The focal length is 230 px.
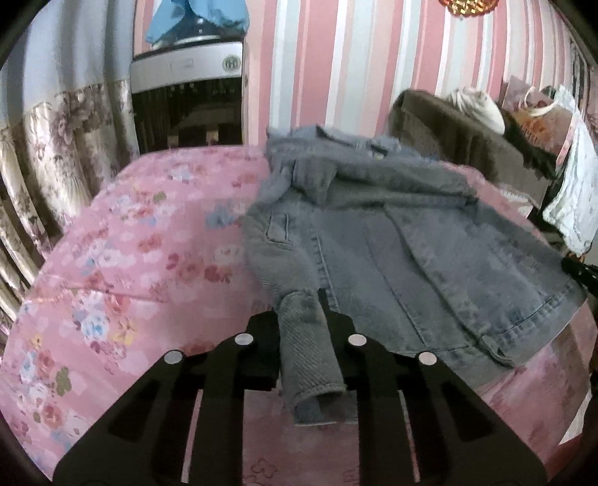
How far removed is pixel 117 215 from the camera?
0.275 meters

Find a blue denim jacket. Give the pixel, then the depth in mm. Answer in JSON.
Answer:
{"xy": [411, 243], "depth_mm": 249}

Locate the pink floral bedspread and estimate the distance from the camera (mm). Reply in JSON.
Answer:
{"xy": [131, 262], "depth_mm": 214}

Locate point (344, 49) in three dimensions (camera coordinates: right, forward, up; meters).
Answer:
(0.186, 0.692, 0.778)

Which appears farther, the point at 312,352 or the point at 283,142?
the point at 283,142

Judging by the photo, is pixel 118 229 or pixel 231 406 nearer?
pixel 231 406

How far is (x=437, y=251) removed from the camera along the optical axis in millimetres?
248

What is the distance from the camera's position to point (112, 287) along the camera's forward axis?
0.182 m

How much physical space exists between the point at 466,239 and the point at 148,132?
0.845 meters

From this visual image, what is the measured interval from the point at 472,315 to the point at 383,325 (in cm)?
9.6

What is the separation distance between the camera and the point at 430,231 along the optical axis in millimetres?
281

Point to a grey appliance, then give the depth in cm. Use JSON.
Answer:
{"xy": [187, 94], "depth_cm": 50.5}

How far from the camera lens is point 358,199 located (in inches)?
12.47

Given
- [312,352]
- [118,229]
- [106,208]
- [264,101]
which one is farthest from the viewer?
[264,101]

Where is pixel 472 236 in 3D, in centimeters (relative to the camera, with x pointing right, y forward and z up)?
(26.8, 28.4, 0.5)

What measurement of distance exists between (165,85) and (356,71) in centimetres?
74.0

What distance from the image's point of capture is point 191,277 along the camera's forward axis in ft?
0.692

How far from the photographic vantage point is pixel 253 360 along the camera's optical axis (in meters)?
0.072

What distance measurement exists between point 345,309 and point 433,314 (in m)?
0.084

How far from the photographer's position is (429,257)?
23.3 cm
